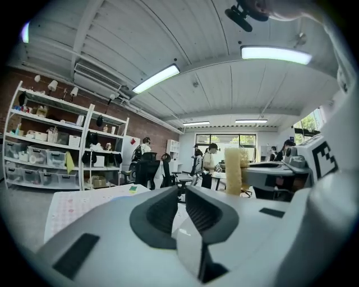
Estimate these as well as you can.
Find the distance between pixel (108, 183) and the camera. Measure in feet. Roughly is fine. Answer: 5 ft
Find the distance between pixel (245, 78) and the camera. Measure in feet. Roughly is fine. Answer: 4 ft
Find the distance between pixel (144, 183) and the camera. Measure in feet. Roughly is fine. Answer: 4 ft
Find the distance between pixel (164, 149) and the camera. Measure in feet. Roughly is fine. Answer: 14 ft
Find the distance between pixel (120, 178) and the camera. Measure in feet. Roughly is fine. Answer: 5 ft
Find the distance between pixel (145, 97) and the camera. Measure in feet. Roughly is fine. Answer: 8 ft
